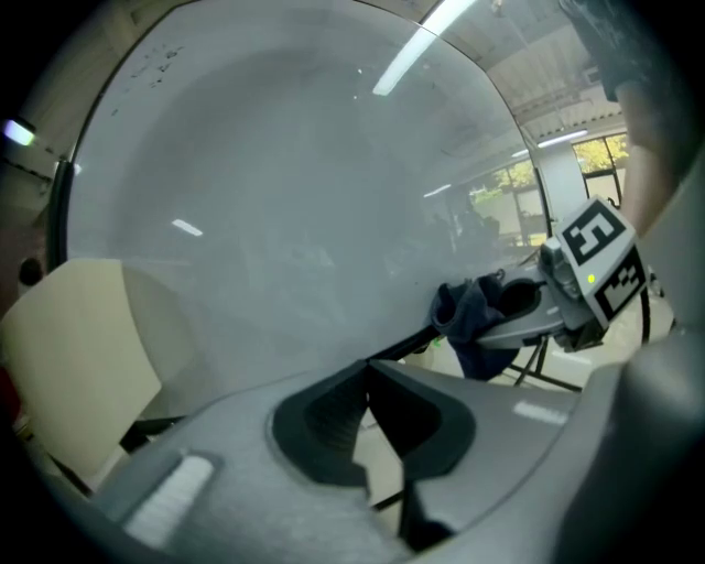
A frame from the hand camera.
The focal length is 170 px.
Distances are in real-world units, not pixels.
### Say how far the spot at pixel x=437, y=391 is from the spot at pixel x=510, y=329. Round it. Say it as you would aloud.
fifteen centimetres

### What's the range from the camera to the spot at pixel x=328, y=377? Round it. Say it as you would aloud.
nine centimetres

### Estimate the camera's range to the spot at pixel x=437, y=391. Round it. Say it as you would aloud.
six centimetres

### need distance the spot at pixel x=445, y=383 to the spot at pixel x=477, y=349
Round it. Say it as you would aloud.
fourteen centimetres

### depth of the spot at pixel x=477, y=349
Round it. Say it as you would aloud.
sixteen centimetres

